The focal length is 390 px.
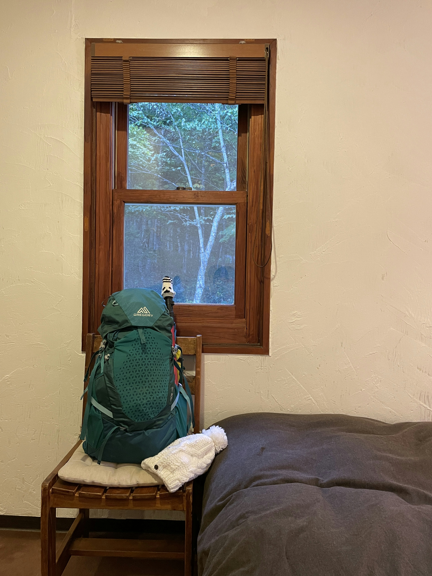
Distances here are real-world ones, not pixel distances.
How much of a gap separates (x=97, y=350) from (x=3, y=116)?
1.06 meters

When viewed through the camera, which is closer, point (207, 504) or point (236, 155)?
point (207, 504)

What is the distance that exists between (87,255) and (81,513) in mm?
1071

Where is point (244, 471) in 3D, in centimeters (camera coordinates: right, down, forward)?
(9, 58, 122)

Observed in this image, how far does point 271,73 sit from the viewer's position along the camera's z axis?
159cm

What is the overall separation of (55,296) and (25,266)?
179 millimetres

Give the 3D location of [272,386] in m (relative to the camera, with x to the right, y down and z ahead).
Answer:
(0.24, 0.42, 1.66)

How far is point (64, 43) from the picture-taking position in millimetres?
1600

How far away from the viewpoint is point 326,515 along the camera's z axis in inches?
39.9

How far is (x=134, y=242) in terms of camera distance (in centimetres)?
173

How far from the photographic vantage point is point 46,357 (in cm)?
167

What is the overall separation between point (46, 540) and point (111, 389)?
50 centimetres

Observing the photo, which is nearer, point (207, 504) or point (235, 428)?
point (207, 504)

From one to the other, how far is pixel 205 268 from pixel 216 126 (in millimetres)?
625

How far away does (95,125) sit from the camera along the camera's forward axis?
1651 millimetres

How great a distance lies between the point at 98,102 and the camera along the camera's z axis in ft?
5.43

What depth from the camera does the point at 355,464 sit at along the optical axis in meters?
1.24

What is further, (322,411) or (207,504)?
(322,411)

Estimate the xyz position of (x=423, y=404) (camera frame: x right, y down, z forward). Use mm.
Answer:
(882, 496, 1658)

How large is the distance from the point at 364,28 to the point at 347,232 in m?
0.83

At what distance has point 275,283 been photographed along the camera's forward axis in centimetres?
166
